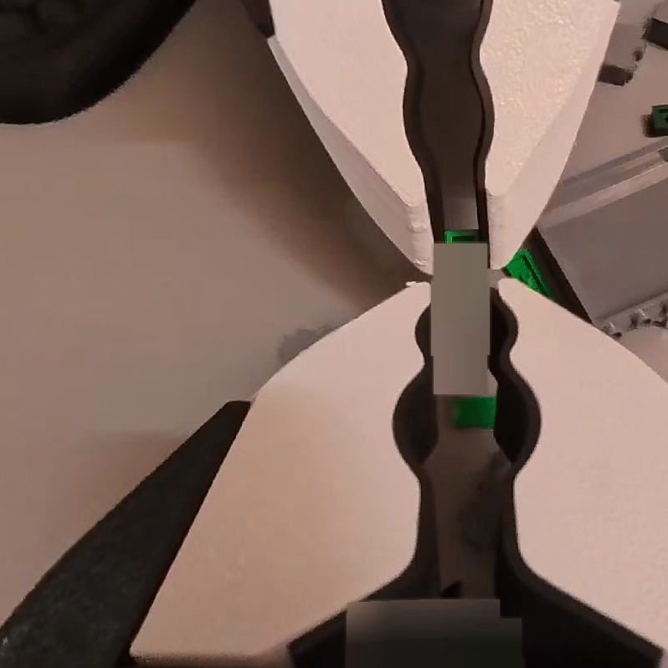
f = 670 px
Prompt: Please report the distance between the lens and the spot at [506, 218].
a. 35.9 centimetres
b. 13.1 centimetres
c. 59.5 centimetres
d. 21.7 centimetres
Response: b. 13.1 centimetres

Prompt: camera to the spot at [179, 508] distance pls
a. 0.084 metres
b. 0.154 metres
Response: a. 0.084 metres

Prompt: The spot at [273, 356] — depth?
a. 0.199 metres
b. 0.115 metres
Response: a. 0.199 metres

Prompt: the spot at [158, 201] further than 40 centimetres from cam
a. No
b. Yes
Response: a. No

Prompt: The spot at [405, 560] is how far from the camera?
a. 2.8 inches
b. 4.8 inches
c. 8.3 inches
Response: a. 2.8 inches

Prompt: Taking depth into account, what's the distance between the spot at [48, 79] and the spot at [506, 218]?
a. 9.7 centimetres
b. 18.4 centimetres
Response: b. 18.4 centimetres

